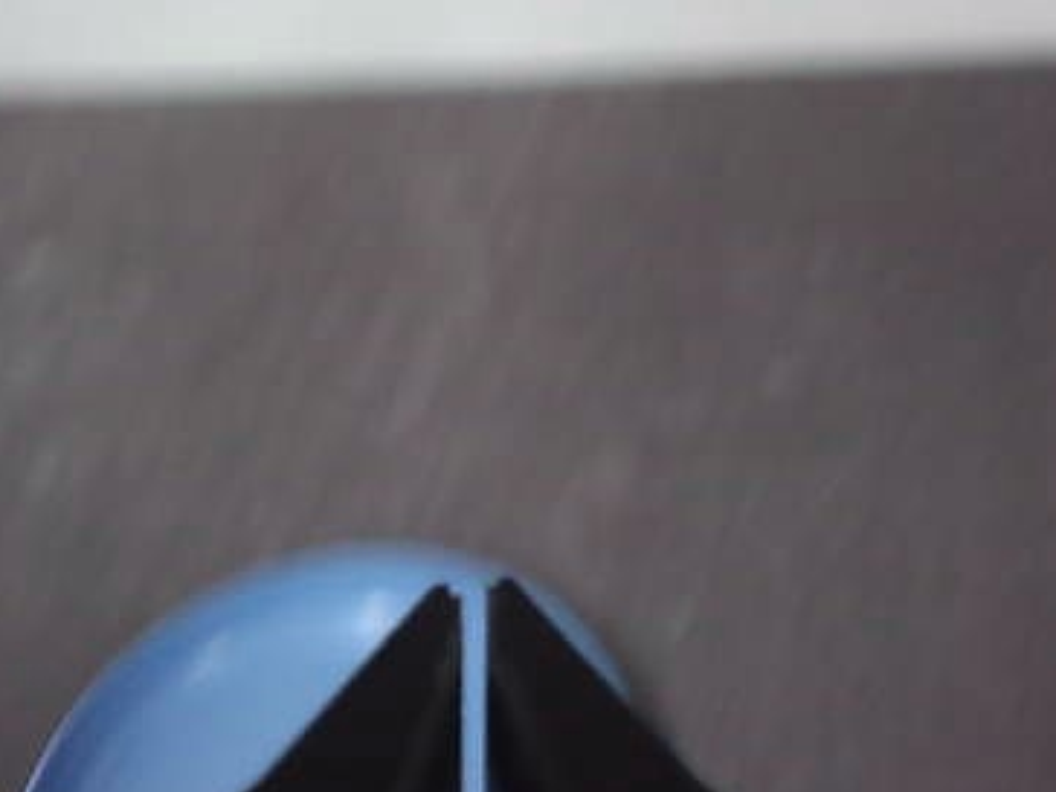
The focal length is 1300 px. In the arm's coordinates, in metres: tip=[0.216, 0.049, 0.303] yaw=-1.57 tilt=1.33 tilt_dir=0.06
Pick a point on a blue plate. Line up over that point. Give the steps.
Blue plate: at (195, 709)
Where the gripper would land: below the image
Offset right in the image ≈ -0.154 m
Offset up in the image ≈ 0.209 m
Image right, in the arm's axes = (cos(yaw), sin(yaw)) = (cos(-1.57), sin(-1.57)) = (0.001, -1.000)
Image up, in the arm's axes = (-sin(yaw), cos(yaw)) = (1.000, 0.001)
Move = offset right · image right + offset up · image up = -0.154 · (0.001, -1.000) + 0.209 · (1.000, 0.001) = (0.209, 0.154) m
New position = tip + move = (0.216, 0.049) + (0.209, 0.154) = (0.425, 0.203) m
Length of the move = √(0.209² + 0.154²) = 0.260 m
Lined up before moving (within 0.02 m)? 0.260 ≥ 0.02, so no
